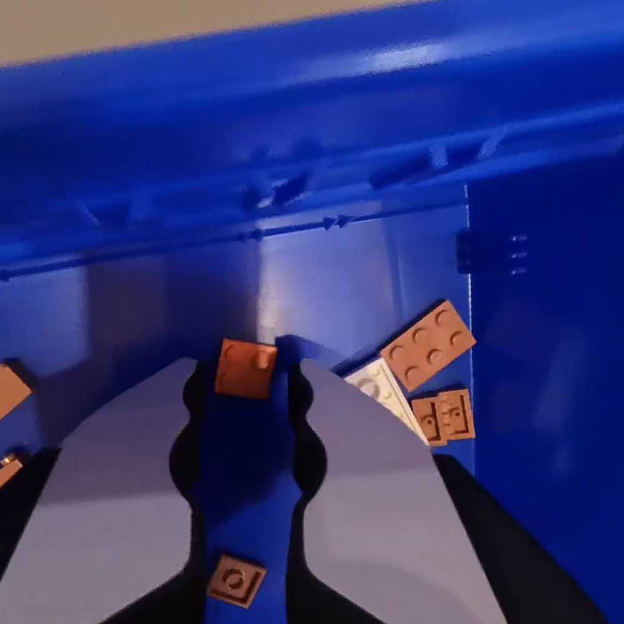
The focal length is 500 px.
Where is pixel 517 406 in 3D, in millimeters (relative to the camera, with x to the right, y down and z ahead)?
(55, 28, 144)

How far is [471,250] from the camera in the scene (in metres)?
0.15

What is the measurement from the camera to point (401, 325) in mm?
155

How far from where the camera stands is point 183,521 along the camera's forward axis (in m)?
0.07

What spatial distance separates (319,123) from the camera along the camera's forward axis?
0.178 ft

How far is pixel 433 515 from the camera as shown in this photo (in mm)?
81

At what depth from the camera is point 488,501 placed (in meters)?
0.09

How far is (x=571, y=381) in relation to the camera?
12.4cm

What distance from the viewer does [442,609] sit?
64 millimetres

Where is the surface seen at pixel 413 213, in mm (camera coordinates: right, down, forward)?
(27, -25, 152)

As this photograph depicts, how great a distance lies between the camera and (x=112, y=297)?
13.7 cm
